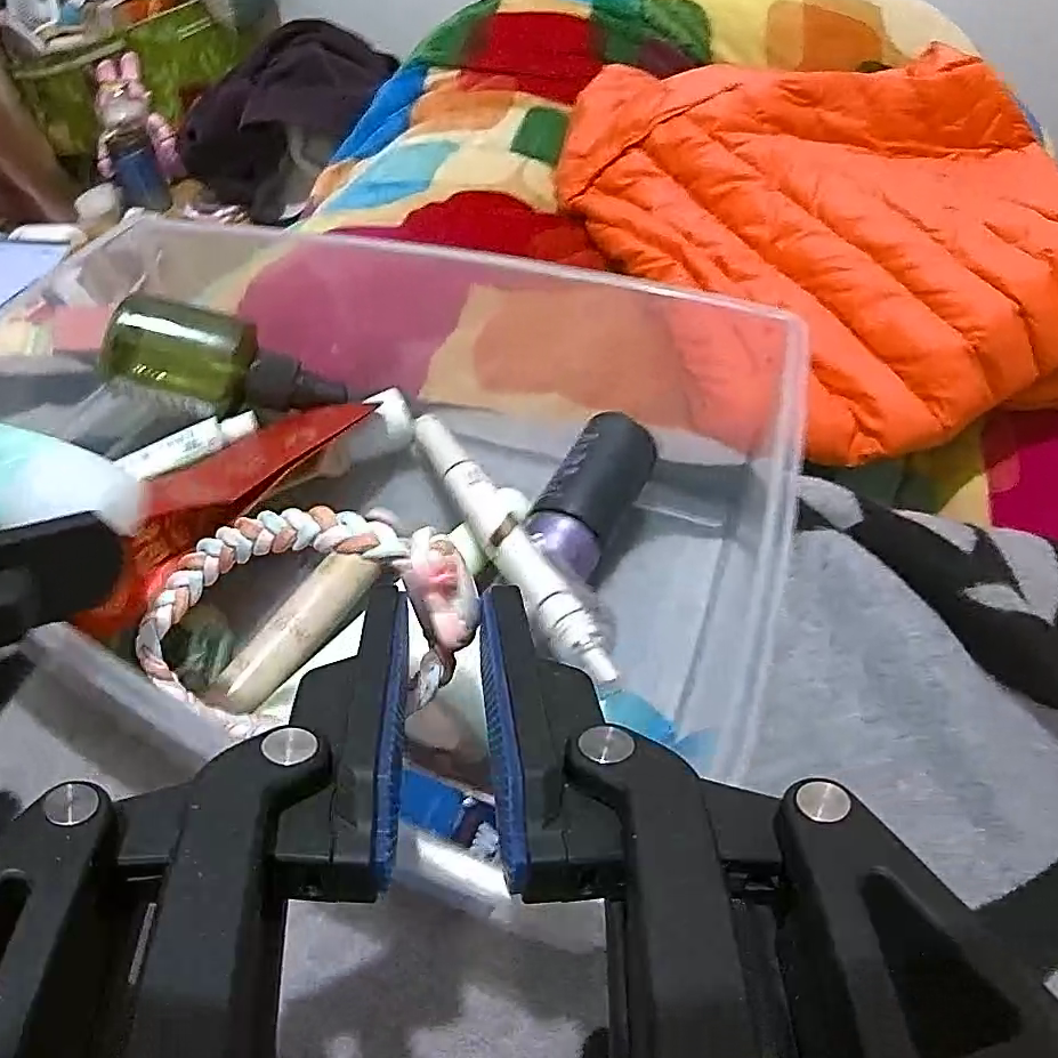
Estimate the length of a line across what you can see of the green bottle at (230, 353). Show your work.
Actual size ~ 3.3 cm
Opposite edges: (214, 406), (240, 321)
Size in the image = sqrt((240 - 214)**2 + (406 - 321)**2) = 89 px
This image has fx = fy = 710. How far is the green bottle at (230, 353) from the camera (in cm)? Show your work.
Depth = focal length * actual size / size in the image = 710 * 3.3 / 89 = 26.3 cm
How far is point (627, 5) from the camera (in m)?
0.668
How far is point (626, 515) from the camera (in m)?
0.204
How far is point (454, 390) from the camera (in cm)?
24.5
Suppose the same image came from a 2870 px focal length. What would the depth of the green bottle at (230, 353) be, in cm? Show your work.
Depth = focal length * actual size / size in the image = 2870 * 3.3 / 89 = 106.4 cm
